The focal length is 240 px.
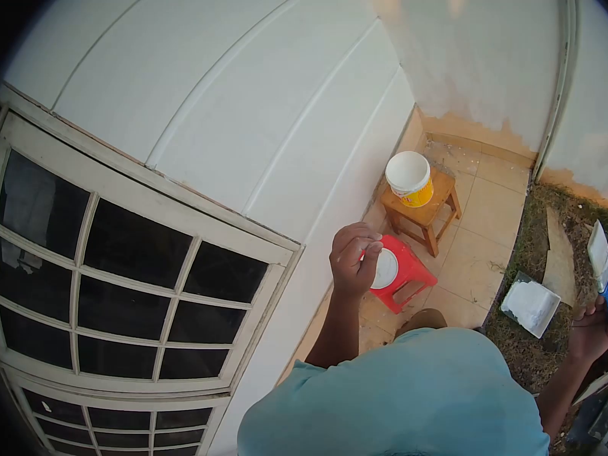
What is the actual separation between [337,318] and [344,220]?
0.751 metres

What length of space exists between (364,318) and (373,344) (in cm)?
18.2

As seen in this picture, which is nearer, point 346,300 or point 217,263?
point 346,300

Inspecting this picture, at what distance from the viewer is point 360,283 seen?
34.7cm

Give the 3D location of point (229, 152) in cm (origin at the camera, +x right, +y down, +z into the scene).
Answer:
(-21.5, -21.3, 62.1)

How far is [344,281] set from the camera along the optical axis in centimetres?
34.9

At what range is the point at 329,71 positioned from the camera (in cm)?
71.9

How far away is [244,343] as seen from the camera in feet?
2.890

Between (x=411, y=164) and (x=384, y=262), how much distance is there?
462 millimetres

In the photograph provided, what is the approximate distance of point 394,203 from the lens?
1.024m

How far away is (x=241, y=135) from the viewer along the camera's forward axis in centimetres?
62.4

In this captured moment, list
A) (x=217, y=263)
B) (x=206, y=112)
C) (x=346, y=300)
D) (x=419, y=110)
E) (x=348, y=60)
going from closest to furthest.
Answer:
(x=346, y=300), (x=206, y=112), (x=348, y=60), (x=419, y=110), (x=217, y=263)

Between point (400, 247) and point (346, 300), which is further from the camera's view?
point (400, 247)

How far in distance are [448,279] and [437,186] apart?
574mm

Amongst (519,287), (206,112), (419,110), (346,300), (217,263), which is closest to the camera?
(346,300)

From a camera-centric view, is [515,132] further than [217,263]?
No

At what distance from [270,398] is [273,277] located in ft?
2.237

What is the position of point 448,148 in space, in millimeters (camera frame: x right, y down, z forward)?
(978, -561, 1329)

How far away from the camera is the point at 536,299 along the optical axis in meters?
0.768

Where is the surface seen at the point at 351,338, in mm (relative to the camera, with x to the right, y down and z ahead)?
(84, 201, 385)

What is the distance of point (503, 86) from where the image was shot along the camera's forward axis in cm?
66.8

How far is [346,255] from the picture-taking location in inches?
13.28

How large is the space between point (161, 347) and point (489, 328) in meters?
1.568
